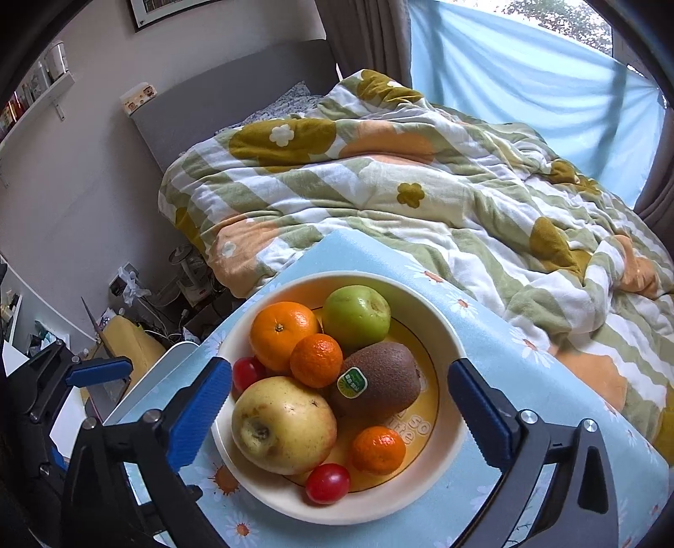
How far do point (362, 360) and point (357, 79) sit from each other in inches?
39.58

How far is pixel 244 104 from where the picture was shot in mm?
885

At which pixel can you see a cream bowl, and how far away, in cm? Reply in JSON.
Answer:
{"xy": [438, 333], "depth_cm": 18.7}

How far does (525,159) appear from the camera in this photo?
604mm

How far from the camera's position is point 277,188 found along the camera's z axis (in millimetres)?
646

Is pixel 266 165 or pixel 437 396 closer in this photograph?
pixel 437 396

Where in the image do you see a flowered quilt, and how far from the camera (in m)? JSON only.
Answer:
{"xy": [421, 185], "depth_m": 0.549}

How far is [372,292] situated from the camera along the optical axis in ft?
0.642

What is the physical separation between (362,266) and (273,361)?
138 millimetres

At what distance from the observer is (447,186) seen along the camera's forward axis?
0.527 meters

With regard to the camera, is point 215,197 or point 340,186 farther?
point 215,197

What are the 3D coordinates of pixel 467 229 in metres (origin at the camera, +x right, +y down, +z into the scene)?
(0.282, -0.126, 0.502)

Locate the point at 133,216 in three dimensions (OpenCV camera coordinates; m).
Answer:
(-0.908, -0.317, 0.856)

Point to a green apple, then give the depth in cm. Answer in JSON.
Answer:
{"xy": [356, 318], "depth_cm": 18.0}

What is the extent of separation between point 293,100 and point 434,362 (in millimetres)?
1236

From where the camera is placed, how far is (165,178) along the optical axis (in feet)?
2.408

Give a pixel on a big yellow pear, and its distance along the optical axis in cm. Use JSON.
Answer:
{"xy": [283, 423], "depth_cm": 13.0}

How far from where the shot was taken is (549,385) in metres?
0.164

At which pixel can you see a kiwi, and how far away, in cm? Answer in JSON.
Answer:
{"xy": [377, 379], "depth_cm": 15.2}

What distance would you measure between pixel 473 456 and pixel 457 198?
1.706 feet

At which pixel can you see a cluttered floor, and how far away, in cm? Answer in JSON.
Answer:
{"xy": [164, 328], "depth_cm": 107.9}

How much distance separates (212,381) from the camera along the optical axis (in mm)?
91

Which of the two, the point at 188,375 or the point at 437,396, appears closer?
the point at 437,396
